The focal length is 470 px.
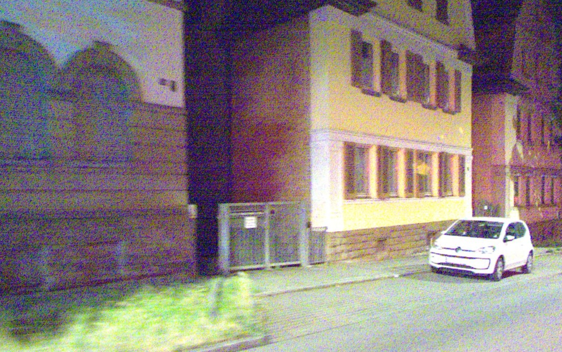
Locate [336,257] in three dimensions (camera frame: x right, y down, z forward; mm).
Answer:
(1471, 2118, 12927)

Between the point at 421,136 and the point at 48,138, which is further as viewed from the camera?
the point at 421,136

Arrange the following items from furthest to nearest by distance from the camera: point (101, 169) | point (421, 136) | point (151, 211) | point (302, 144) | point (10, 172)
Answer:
point (421, 136) → point (302, 144) → point (151, 211) → point (101, 169) → point (10, 172)

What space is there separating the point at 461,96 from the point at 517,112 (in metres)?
6.12

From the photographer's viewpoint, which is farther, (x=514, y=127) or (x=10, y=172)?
(x=514, y=127)

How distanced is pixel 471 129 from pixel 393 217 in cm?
660

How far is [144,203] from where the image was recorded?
859cm

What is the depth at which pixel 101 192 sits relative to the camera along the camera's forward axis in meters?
7.90

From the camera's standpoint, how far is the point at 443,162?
1778cm

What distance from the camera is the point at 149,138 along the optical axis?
342 inches

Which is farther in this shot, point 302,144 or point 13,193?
point 302,144

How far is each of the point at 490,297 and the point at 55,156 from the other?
816cm

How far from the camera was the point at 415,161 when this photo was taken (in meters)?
16.3

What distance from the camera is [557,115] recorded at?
2822 cm

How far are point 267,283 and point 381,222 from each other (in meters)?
6.44

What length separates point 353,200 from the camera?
1368 cm

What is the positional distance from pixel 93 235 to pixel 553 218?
87.6 ft

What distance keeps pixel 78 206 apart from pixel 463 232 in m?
10.9

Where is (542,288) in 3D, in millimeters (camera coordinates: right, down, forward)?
(5511, 2325, 10727)

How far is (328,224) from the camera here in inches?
507

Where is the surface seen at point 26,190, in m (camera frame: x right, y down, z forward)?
(-4.01, 0.21, 6.95)

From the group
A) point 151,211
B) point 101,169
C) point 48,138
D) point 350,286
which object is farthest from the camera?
point 350,286

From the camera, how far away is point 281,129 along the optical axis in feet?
46.4
